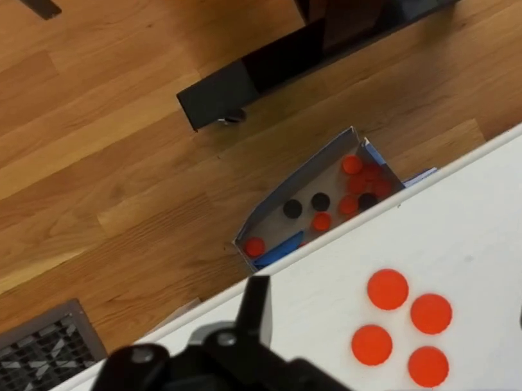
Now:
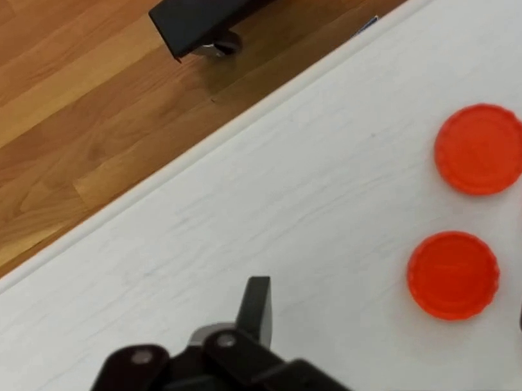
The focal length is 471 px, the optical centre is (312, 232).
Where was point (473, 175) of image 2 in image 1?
[381, 300]
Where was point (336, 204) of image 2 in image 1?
[320, 308]
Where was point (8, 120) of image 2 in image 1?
[44, 160]
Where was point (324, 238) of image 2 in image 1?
[313, 323]
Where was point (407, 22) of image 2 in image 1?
[356, 229]
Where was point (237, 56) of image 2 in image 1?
[240, 124]
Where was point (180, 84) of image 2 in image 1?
[192, 142]
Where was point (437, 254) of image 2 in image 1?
[364, 334]
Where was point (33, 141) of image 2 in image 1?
[64, 178]
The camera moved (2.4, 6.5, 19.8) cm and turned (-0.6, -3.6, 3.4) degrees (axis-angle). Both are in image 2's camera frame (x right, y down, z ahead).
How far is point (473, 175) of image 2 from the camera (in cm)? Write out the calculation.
Same point in image 1: (381, 300)
Lens distortion: small
With the camera's turn undone = (381, 300) rotated by (0.6, 3.6, -3.4) degrees = (415, 291)
Shift in y = 291 - 175 = 116 px
Pixels from centre = 291 - 232 = 59 px
Depth = (focal length · move down - pixels from centre · move ahead) / shift = (471 · 6.5 - 59 · 19.8) / 116 = (3061.5 - 1168.2) / 116 = 1893.3 / 116 = 16.3 cm
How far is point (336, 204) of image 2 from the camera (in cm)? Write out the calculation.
Same point in image 1: (320, 308)
Lens distortion: small
With the camera's turn undone = (320, 308) rotated by (0.6, 3.6, -3.4) degrees = (354, 302)
Shift in y = 302 - 204 = 98 px
Pixels from centre = 302 - 232 = 70 px
Depth = (focal length · move down - pixels from centre · move ahead) / shift = (471 · 6.5 - 70 · 19.8) / 98 = (3061.5 - 1386) / 98 = 1675.5 / 98 = 17.1 cm
